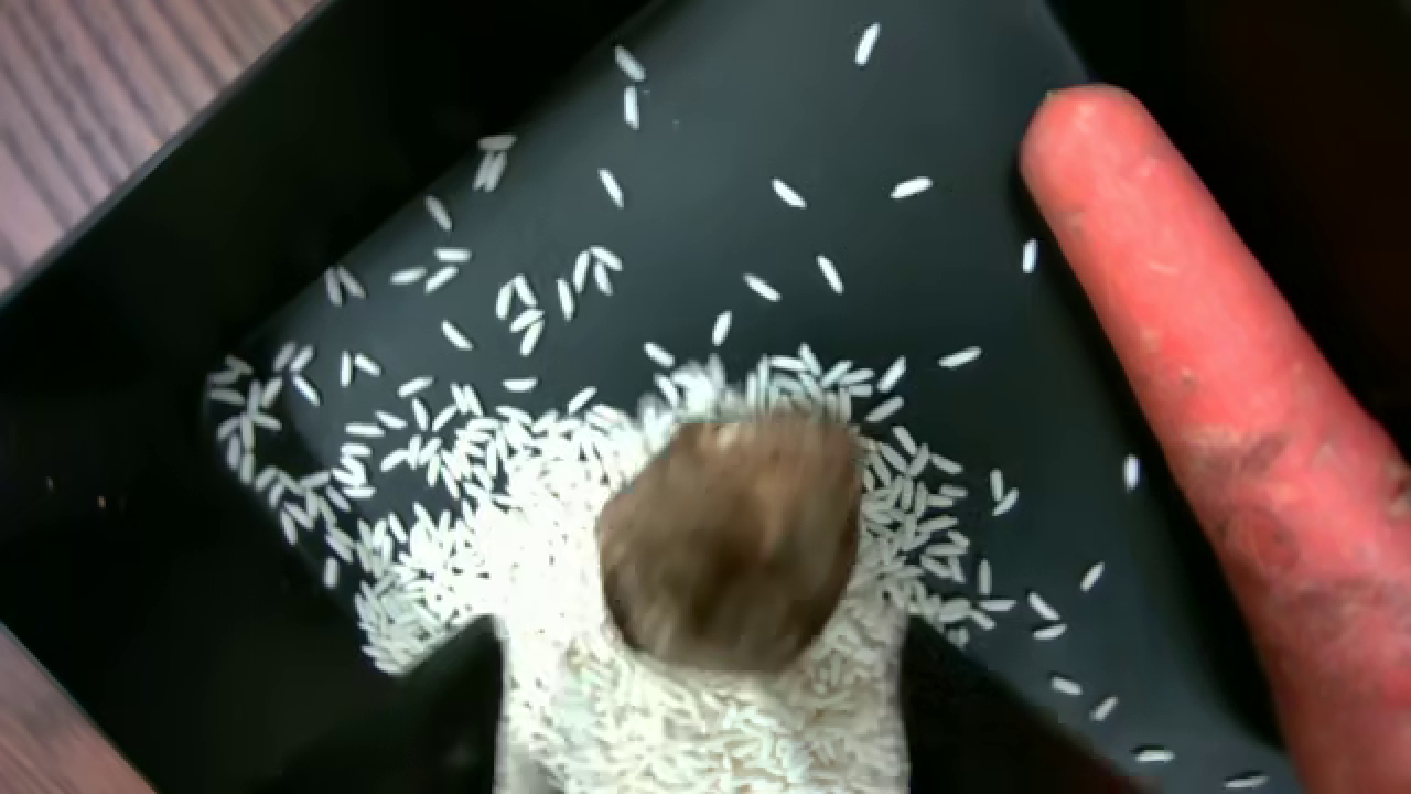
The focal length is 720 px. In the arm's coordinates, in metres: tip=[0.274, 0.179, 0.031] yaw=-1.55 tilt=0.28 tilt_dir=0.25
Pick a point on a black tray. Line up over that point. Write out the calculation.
Black tray: at (164, 605)
Spot straight below the gripper: (707, 592)
Error right in the picture: about -0.092 m
Error up in the picture: about -0.007 m
Picture right, in the arm's axes = (cos(yaw), sin(yaw)) = (cos(-1.55), sin(-1.55)) = (0.021, -1.000)
Picture up, in the arm's axes = (-sin(yaw), cos(yaw)) = (1.000, 0.021)
Move = error right * picture right + error up * picture up = -0.092 * (0.021, -1.000) + (-0.007) * (1.000, 0.021) = (-0.009, 0.092) m
New position = tip + move = (0.274, 0.179) + (-0.009, 0.092) = (0.265, 0.271) m
Distance to move = sqrt((-0.009)^2 + 0.092^2) = 0.092 m
Already lined up (within 0.02 m)? 0.092 >= 0.02, so no
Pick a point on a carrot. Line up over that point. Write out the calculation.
Carrot: at (1286, 462)
Spot straight below the gripper: (707, 592)
Error right in the picture: about 0.084 m
Error up in the picture: about 0.024 m
Picture right, in the arm's axes = (cos(yaw), sin(yaw)) = (cos(-1.55), sin(-1.55)) = (0.021, -1.000)
Picture up, in the arm's axes = (-sin(yaw), cos(yaw)) = (1.000, 0.021)
Move = error right * picture right + error up * picture up = 0.084 * (0.021, -1.000) + 0.024 * (1.000, 0.021) = (0.026, -0.083) m
New position = tip + move = (0.274, 0.179) + (0.026, -0.083) = (0.300, 0.096) m
Distance to move = sqrt(0.026^2 + (-0.083)^2) = 0.087 m
Already lined up (within 0.02 m)? 0.087 >= 0.02, so no
